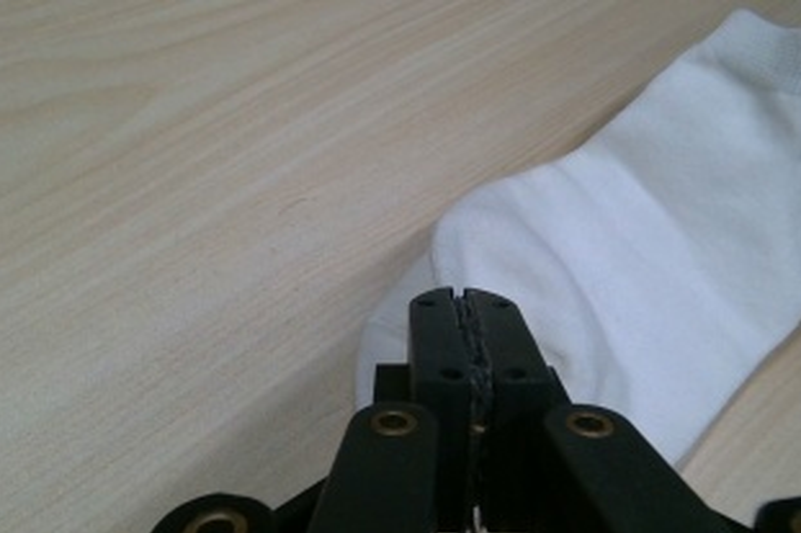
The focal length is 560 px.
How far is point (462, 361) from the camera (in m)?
0.08
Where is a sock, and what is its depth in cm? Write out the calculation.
Location: (668, 243)
Endpoints: (556, 160), (752, 369)
Apparent size = √((752 - 556)² + (369 - 160)²) = 287 px
Actual size ≈ 8.2 cm
Depth = focal length × actual size / apparent size = 560 × 8.2 / 287 = 16.0 cm
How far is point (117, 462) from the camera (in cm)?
12.1
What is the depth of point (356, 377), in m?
0.14
